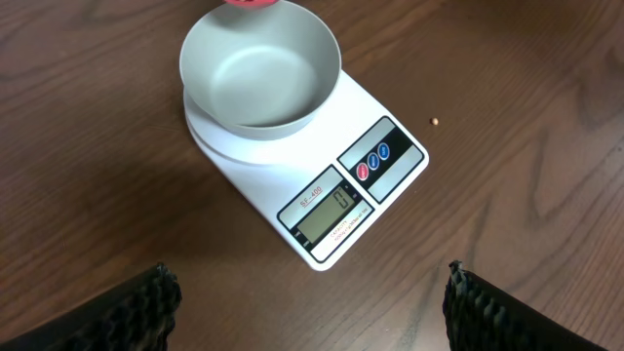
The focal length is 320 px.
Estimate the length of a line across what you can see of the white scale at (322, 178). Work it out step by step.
Actual size ≈ 15.0 cm
Edge pixels: (243, 194), (355, 82)
Size in pixels = √((355 − 243)² + (194 − 82)²) = 158 px
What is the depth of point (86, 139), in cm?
29.2
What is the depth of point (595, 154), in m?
0.330
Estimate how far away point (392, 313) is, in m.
0.263
